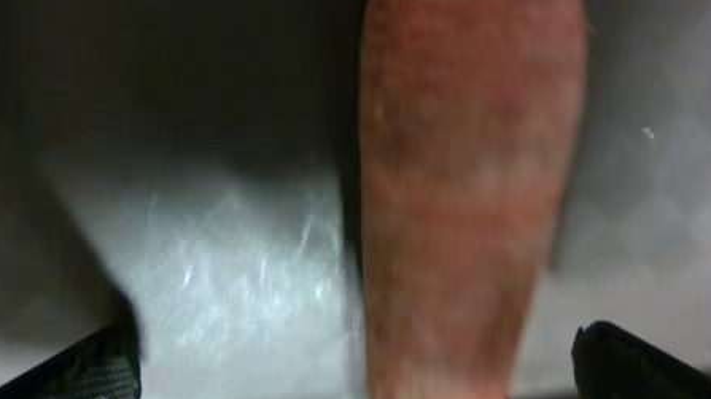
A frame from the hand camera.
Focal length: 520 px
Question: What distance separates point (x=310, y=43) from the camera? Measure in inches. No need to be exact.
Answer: 3 inches

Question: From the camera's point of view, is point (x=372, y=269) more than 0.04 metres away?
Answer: yes

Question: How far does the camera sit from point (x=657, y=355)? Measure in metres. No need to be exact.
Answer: 0.08 metres

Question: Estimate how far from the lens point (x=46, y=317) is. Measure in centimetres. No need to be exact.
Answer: 9 centimetres

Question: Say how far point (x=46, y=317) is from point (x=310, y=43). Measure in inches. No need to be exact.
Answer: 3 inches

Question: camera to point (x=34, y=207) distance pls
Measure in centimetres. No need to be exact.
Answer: 8 centimetres

